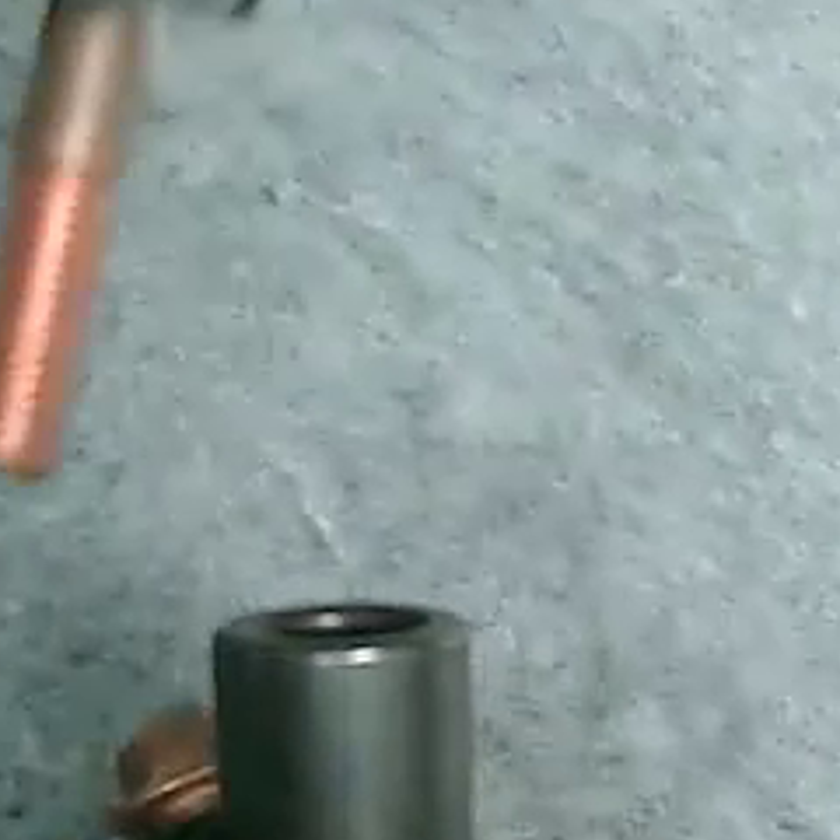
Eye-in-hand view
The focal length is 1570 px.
Along the camera's viewing axis, the copper bolt at (85, 89) is 13.8 cm out.
In real life, the copper bolt at (85, 89) is about 4.2 cm long.
